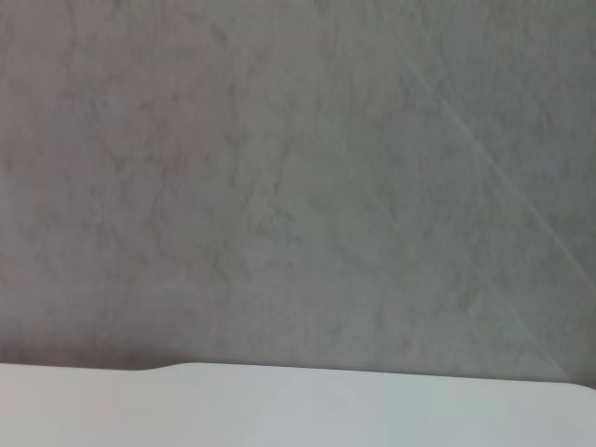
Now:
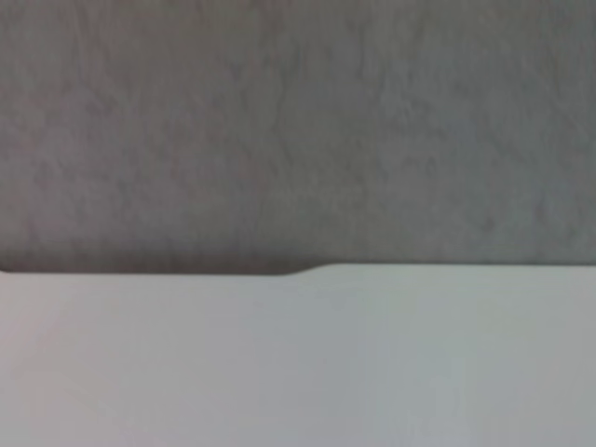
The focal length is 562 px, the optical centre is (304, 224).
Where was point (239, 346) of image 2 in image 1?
[77, 432]
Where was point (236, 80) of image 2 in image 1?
[117, 173]
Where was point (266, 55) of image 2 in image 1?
[150, 155]
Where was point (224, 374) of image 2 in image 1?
out of view
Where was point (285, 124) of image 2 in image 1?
[159, 219]
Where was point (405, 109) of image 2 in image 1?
[270, 217]
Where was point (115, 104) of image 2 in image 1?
out of view
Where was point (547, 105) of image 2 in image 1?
[385, 227]
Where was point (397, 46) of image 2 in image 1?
[266, 162]
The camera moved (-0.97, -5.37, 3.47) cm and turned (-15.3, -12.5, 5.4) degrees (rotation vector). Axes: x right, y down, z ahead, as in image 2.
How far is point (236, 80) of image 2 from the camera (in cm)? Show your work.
Same point in image 1: (117, 173)
Lens distortion: small
Without the rotation = (117, 173) rotated by (15.3, 12.5, -5.4) degrees = (229, 33)
Parallax in y = 33 - 80 = -47 px
Pixels from centre = 33 - 224 = -191 px
Depth = (focal length · move down - pixels from centre · move ahead) / parallax = (562 · (-5.37) - (-191) · 3.47) / (-47) = (-3017.94 - (-662.77)) / (-47) = -2355.17 / (-47) = 50.1 cm
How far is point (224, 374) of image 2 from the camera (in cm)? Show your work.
Same point in image 1: out of view, so can't triangulate
Depth by eye ≈ 42.8 cm
